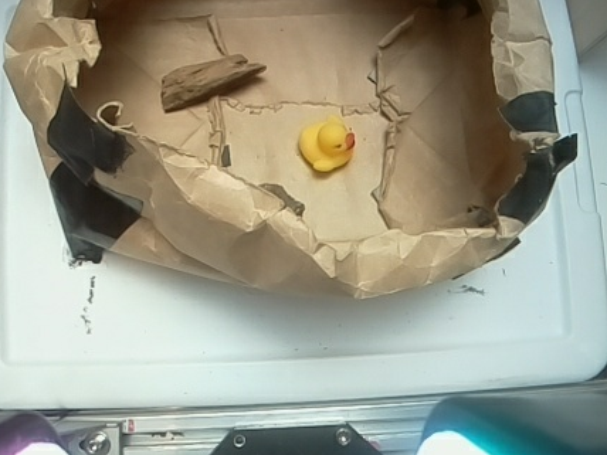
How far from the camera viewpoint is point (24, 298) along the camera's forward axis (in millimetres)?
271

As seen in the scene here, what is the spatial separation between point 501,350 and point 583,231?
0.312 ft

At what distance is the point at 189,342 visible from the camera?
27.8cm

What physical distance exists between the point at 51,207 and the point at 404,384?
0.249 metres

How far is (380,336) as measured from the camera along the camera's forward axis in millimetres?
292

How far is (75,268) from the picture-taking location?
27.8 cm

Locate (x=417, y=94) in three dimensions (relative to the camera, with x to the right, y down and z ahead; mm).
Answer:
(73, -86, 321)

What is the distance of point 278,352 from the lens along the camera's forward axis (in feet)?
0.929

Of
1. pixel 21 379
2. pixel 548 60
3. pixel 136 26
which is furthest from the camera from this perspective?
pixel 136 26

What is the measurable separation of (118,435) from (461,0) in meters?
0.344

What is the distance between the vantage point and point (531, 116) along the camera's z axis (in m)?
0.217

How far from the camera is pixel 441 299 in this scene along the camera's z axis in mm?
300

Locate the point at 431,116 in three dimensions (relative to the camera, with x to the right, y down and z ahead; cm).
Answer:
(8.2, -7.1, 31.9)

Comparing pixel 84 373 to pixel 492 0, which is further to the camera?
pixel 84 373

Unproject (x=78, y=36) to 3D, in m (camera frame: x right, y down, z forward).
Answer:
(-0.100, -0.088, 0.204)

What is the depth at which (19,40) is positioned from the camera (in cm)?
20.1

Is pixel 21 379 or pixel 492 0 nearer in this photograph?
pixel 492 0

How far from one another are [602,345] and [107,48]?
37.2cm

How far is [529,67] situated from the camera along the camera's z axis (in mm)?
221

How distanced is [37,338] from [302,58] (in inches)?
9.80

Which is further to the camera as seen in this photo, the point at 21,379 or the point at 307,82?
the point at 307,82

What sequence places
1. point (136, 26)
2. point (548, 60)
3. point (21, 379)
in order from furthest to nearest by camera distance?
point (136, 26)
point (21, 379)
point (548, 60)

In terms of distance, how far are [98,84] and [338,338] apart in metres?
0.224
